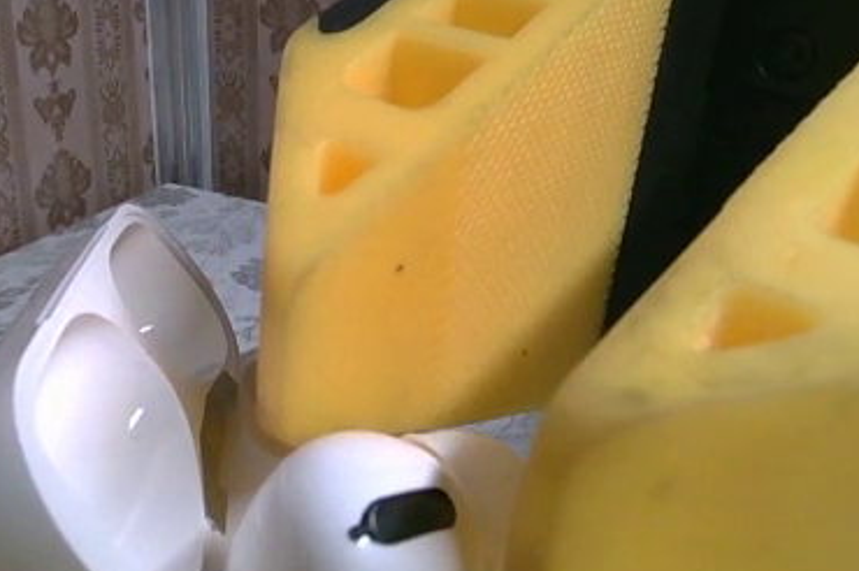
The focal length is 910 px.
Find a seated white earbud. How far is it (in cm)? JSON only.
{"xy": [349, 560], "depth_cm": 5.7}
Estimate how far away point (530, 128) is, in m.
0.078
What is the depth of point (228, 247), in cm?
72.2
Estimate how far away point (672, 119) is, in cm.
10.6
